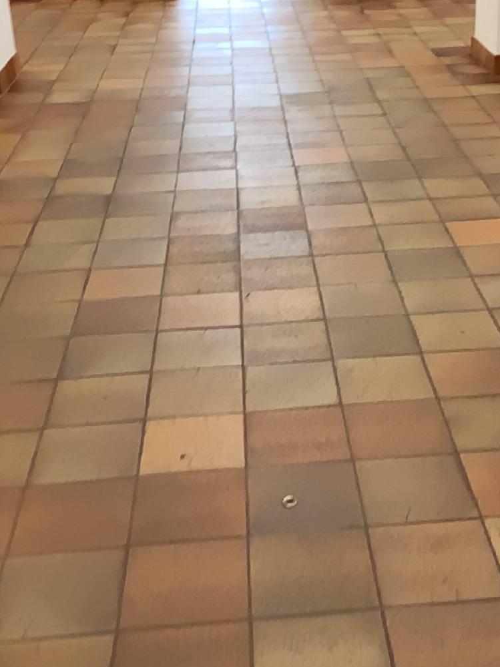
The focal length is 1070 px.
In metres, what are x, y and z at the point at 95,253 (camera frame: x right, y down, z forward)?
(-0.54, -0.28, 3.78)

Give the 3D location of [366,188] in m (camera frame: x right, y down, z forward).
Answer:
(0.47, -0.58, 4.22)

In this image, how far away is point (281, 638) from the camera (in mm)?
2072

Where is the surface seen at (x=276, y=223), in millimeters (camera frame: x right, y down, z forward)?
(97, -407, 3936)

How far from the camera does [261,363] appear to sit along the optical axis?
300 cm

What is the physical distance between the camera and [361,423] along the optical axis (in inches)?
106

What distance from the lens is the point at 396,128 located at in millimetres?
4871

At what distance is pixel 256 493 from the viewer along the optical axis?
2474 mm

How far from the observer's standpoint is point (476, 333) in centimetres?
310

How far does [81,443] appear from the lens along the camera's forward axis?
2.70 m

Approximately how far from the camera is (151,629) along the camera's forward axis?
2115mm

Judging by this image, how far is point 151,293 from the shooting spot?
11.3ft
